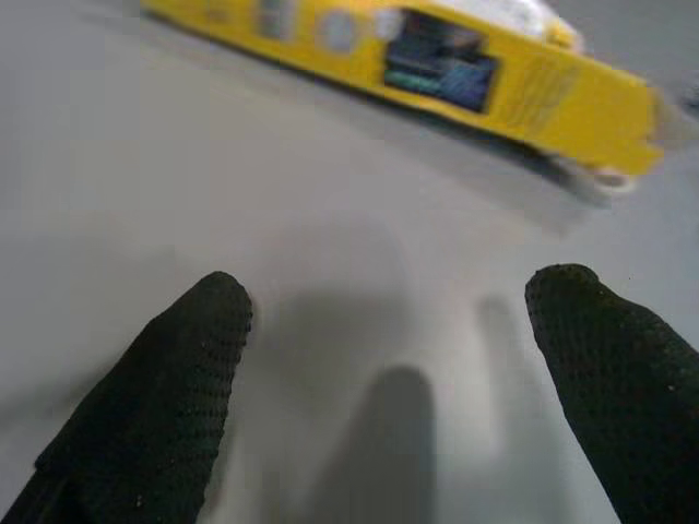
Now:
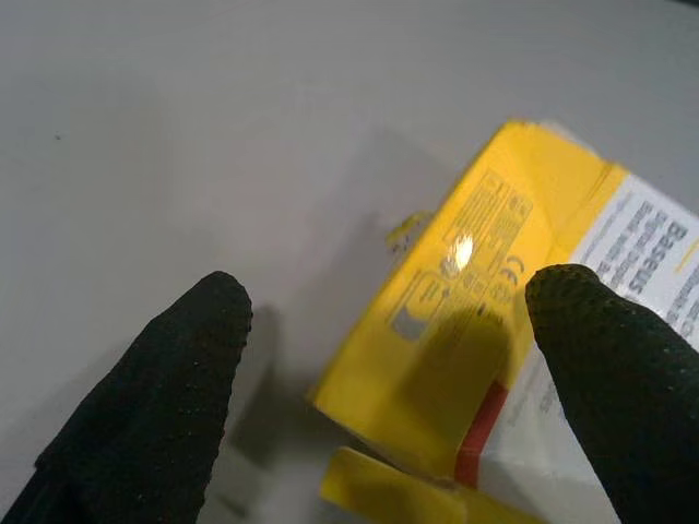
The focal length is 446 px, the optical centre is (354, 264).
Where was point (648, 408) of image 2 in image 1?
on the gripper
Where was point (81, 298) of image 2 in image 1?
out of view
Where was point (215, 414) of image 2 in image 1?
on the gripper
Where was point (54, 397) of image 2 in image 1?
out of view
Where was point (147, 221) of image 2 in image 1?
out of view
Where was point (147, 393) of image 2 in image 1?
on the gripper
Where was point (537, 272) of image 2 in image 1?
on the gripper
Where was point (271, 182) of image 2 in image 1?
out of view
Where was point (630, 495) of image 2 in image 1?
on the gripper
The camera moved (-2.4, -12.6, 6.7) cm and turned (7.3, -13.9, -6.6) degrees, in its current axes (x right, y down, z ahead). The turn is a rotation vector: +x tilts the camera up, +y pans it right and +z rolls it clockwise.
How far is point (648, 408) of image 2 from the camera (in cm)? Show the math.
Match in image 1: it moves with the camera, so can't triangulate
Depth by eye ≈ 6.2 cm
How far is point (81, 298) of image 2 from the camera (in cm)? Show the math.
Match in image 1: out of view, so can't triangulate
Depth by eye ≈ 12.4 cm
